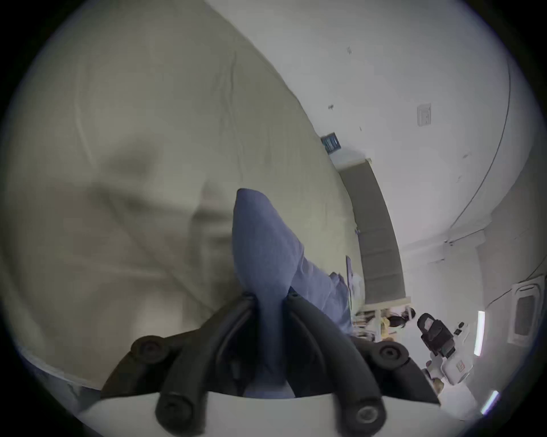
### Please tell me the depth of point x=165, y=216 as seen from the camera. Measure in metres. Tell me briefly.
In this image, the depth of point x=165, y=216 is roughly 0.109 metres.

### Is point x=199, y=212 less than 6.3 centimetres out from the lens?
no

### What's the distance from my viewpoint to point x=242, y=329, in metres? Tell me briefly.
The depth of point x=242, y=329 is 0.071 metres.

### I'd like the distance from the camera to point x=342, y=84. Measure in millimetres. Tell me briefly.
The distance from the camera to point x=342, y=84 is 736 millimetres.

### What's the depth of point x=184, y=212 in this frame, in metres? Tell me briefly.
Point x=184, y=212 sits 0.125 metres from the camera.

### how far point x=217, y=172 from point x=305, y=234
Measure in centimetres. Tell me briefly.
The estimated distance from point x=305, y=234 to point x=217, y=172 is 22.5 centimetres.

